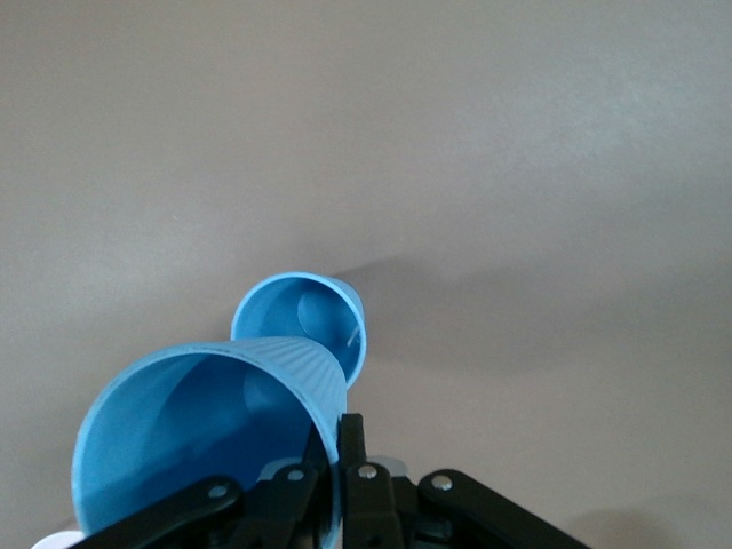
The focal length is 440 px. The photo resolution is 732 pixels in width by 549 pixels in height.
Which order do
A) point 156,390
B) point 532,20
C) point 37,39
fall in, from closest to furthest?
1. point 156,390
2. point 532,20
3. point 37,39

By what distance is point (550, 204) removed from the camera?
340 millimetres

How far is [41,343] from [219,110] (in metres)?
0.27

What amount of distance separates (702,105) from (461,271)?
0.21 meters

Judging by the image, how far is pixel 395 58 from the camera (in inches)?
13.44

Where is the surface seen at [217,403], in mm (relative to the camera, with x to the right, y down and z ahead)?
(-70, 59, 204)

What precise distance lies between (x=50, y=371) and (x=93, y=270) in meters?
0.10

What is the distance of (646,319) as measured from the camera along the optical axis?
34.0 cm

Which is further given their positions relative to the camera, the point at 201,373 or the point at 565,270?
the point at 565,270

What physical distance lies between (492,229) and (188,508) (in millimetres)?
296

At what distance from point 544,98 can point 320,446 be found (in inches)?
12.18

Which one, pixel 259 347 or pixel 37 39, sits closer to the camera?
pixel 259 347

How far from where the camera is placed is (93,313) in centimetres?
39.1

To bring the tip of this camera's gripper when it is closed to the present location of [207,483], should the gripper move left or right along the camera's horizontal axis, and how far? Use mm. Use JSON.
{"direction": "left", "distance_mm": 29}

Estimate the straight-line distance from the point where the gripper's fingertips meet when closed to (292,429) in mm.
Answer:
64

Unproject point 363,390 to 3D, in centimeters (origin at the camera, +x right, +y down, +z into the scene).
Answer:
(-0.5, 9.6, 37.1)

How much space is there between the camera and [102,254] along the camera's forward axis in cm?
38.4

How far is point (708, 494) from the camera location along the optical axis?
0.35 metres

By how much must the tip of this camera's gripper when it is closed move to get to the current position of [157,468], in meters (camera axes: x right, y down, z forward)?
(-0.069, 0.012, 0.001)

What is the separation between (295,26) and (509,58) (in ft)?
0.55

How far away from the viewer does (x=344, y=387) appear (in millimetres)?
223

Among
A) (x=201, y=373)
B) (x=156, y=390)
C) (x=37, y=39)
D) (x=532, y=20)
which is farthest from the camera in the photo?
(x=37, y=39)

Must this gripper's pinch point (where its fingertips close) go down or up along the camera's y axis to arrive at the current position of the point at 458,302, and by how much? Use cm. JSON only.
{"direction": "up", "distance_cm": 3.9}

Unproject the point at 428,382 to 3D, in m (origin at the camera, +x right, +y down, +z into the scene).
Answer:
(0.049, 0.088, 0.365)

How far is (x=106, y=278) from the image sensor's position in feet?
1.27

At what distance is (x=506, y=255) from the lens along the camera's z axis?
347 millimetres

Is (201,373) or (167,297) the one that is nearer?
(201,373)
